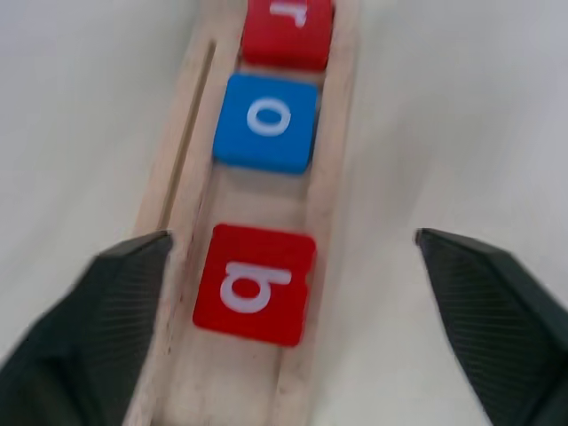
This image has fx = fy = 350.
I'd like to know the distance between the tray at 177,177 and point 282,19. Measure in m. Roughly 0.074 m
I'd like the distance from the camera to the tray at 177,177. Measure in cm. Roughly 13.1 cm
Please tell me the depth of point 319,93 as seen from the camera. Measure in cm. Roughly 13.8 cm
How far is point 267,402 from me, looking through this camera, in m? Roughly 0.108 m
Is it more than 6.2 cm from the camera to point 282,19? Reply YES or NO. YES
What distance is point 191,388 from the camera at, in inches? Roughly 4.4 in
